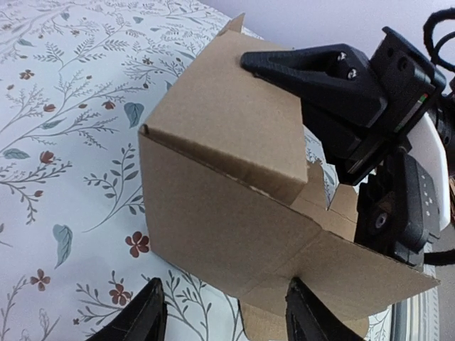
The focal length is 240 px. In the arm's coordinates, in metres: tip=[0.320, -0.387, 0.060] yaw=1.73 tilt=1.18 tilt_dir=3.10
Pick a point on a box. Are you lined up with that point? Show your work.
Box: at (237, 213)
Where the gripper would land if lowered straight down: (184, 305)
Gap right in the image ≈ -0.009 m, after correcting for the viewing angle (in raw pixels, the point is right of the landing spot)
Gap up in the image ≈ 0.022 m
Image right, in the arm's axes = (cos(yaw), sin(yaw)) = (cos(1.73), sin(1.73)) = (-0.159, 0.987)
Image up, in the arm's axes = (-sin(yaw), cos(yaw)) = (-0.987, -0.159)
Move = gap right × image right + gap up × image up = -0.009 × (-0.159, 0.987) + 0.022 × (-0.987, -0.159) = (-0.020, -0.012) m
Goal = tip + move = (0.320, -0.387) + (-0.020, -0.012) = (0.300, -0.399) m
Distance to move = √((-0.020)² + (-0.012)²) = 0.023 m
Lined up (within 0.02 m)? 0.023 ≥ 0.02, so no
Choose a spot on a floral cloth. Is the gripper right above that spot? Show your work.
Floral cloth: at (89, 65)
Where the gripper would land if lowered straight down: (184, 305)
Gap right in the image ≈ -0.137 m
Gap up in the image ≈ 0.203 m
Image right, in the arm's axes = (cos(yaw), sin(yaw)) = (cos(1.73), sin(1.73)) = (-0.159, 0.987)
Image up, in the arm's axes = (-sin(yaw), cos(yaw)) = (-0.987, -0.159)
Move = gap right × image right + gap up × image up = -0.137 × (-0.159, 0.987) + 0.203 × (-0.987, -0.159) = (-0.179, -0.167) m
Goal = tip + move = (0.320, -0.387) + (-0.179, -0.167) = (0.141, -0.554) m
Distance to move = √((-0.179)² + (-0.167)²) = 0.245 m
Lined up (within 0.02 m)? 0.245 ≥ 0.02, so no
